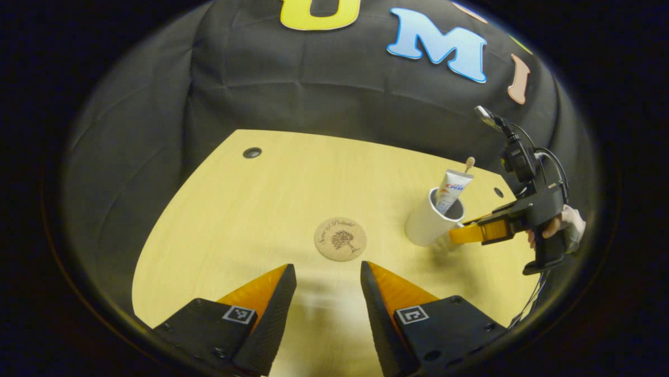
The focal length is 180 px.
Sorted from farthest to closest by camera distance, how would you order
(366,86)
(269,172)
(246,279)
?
(366,86), (269,172), (246,279)

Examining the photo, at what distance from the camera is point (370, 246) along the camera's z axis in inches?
11.09

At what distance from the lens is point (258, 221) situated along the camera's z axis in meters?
0.291

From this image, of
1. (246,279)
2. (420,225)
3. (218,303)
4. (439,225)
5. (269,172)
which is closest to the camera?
(218,303)

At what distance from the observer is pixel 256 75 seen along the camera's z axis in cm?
52.3

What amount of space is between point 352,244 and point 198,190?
360 millimetres

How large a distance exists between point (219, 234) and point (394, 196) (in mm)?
372

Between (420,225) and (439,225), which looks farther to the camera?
(420,225)

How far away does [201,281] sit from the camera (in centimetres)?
17.9

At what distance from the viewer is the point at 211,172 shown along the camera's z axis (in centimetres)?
37.0

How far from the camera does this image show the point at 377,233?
0.305 meters

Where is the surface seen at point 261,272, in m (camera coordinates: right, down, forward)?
(-0.110, 0.142, 0.221)

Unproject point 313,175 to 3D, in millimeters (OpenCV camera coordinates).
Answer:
(-49, -35, 408)

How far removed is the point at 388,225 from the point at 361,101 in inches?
21.34

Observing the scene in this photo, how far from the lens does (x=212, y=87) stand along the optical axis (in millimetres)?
528

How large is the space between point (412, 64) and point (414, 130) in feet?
1.036

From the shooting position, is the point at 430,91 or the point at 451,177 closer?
the point at 451,177

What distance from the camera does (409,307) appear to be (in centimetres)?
7.2

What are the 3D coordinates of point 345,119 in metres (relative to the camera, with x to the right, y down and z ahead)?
(0.046, -0.315, 0.661)

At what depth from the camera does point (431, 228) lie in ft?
0.839

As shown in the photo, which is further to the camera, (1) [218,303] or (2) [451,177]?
(2) [451,177]

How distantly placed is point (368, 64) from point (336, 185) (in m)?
0.537

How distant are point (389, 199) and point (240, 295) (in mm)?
353
